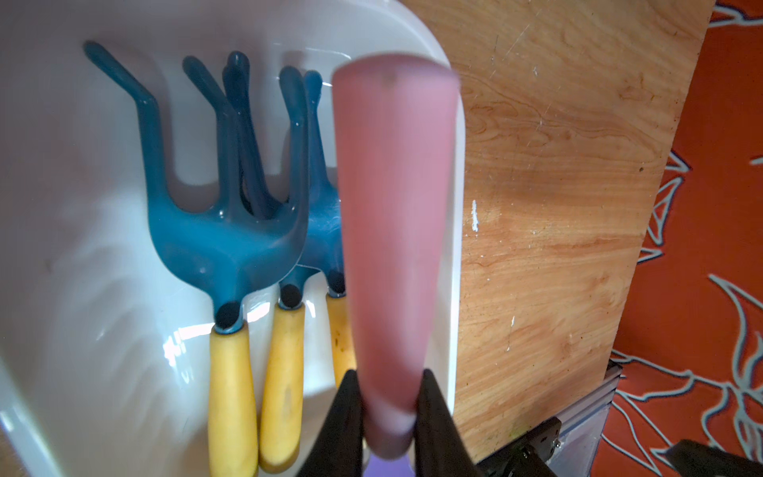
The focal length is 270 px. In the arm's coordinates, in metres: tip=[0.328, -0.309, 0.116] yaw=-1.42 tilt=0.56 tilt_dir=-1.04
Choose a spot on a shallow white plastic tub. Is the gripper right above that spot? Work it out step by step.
Shallow white plastic tub: pixel (104, 325)
Going straight down, the gripper lands at: (323, 293)
Gap right in the image ≈ -0.102 m
Gap up in the image ≈ -0.003 m
Image right, in the arm's axes = (cos(yaw), sin(yaw)) = (cos(-1.42), sin(-1.42)) = (0.150, -0.989)
Image up, in the arm's axes = (-sin(yaw), cos(yaw)) = (0.989, 0.150)
Move = gap right * image right + gap up * image up = -0.102 * (0.150, -0.989) + (-0.003) * (0.989, 0.150) = (-0.018, 0.100) m
New position = tip + move = (0.328, -0.309) + (-0.018, 0.100) = (0.310, -0.209) m
Length of the move = sqrt((-0.018)^2 + 0.100^2) = 0.102 m
Lined up (within 0.02 m)? 0.102 >= 0.02, so no
